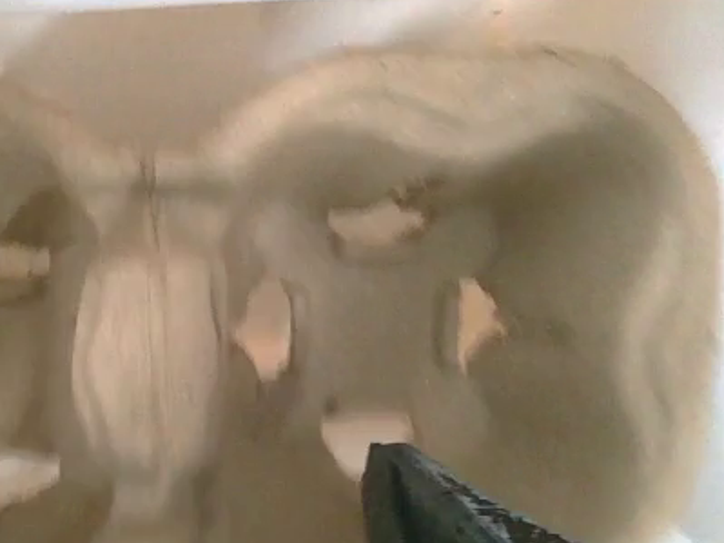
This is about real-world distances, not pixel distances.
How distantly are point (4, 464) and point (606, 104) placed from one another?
125mm

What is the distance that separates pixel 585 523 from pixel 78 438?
92mm

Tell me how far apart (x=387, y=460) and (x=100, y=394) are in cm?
5.2

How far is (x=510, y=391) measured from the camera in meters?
0.155

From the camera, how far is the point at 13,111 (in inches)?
4.85

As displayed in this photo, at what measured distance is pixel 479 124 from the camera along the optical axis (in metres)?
0.142

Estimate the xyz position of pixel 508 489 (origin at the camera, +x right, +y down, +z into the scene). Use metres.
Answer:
(0.026, 0.040, 0.148)

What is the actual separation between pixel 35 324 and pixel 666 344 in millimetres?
113

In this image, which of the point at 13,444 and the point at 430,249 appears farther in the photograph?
the point at 430,249

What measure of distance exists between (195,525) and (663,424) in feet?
0.279

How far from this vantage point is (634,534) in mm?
142

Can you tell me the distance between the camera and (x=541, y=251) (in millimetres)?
154

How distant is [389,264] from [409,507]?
51 millimetres

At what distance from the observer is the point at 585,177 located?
150 millimetres

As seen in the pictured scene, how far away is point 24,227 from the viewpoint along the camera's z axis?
13.5 cm

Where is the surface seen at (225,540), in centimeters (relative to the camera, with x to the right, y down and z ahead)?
(-2.5, 5.0, 13.9)

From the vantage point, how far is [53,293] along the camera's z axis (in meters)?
0.135

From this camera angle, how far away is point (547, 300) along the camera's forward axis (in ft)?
0.505

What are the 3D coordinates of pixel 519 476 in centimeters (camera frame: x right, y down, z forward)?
(2.8, 3.8, 15.0)
